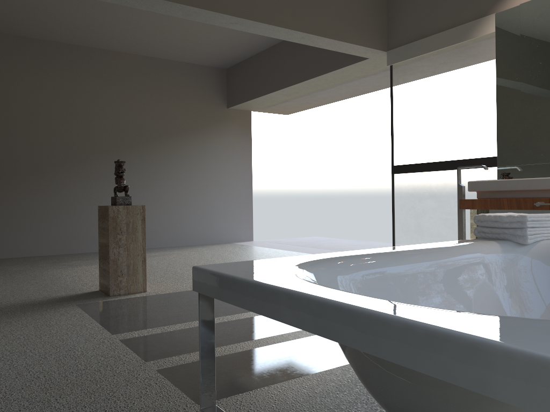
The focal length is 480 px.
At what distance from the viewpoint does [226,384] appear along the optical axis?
187 cm

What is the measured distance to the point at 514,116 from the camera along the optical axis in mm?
3996

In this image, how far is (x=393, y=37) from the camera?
5.10 metres

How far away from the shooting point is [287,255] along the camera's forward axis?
6239mm

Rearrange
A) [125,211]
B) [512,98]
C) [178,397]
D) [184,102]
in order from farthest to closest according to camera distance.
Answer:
[184,102] → [512,98] → [125,211] → [178,397]

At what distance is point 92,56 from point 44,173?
6.05 feet

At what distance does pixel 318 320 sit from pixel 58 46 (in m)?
6.92

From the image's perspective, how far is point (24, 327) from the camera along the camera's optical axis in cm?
278

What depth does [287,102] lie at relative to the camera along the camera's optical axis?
777 cm

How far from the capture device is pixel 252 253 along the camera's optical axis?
21.3 feet

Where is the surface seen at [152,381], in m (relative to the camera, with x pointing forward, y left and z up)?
(1.91, 0.49, -0.72)

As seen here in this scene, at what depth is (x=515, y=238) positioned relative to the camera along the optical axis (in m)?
2.33

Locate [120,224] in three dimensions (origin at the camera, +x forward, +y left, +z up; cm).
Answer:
(370, 120, -18)

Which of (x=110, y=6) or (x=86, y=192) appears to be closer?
(x=110, y=6)

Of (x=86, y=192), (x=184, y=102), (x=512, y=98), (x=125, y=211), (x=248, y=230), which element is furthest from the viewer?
(x=248, y=230)

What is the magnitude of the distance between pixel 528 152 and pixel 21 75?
244 inches

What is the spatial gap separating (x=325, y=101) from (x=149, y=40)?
113 inches

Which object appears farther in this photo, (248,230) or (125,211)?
(248,230)

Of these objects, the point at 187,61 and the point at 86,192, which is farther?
the point at 187,61

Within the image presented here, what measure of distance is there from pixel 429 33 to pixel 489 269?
324cm

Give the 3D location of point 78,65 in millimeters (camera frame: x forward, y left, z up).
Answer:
(6859, 2827, 1954)

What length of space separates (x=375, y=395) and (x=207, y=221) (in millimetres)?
6829

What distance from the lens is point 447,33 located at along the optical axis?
14.9ft
